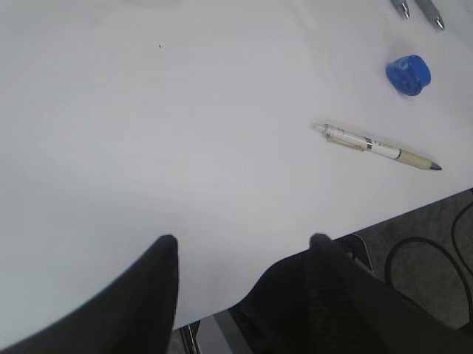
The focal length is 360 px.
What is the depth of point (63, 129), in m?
0.317
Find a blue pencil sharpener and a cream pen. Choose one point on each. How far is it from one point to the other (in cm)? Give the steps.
Blue pencil sharpener: pixel (409, 74), depth ~ 36.8 cm
Cream pen: pixel (378, 146), depth ~ 37.3 cm
Gap across the image ~ 7.7 cm
Depth gap = 37.3 - 36.8 = 0.5 cm
Total distance = sqrt(gap across the image**2 + depth gap**2) = sqrt(7.7**2 + 0.5**2) = 7.7 cm
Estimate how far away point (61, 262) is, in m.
0.309
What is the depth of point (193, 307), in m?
0.331
